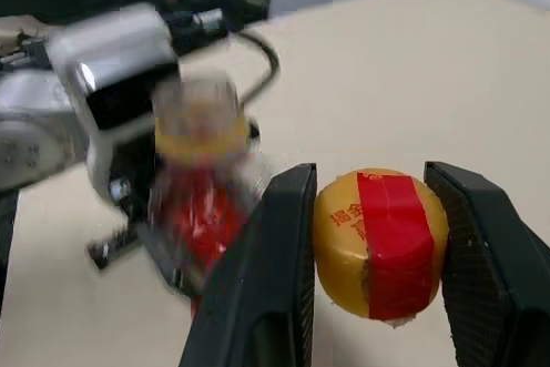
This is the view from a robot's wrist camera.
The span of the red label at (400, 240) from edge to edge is 1.1 centimeters.
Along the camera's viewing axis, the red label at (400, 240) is 7.6 centimeters out.
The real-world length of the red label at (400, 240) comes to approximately 2.7 centimeters.
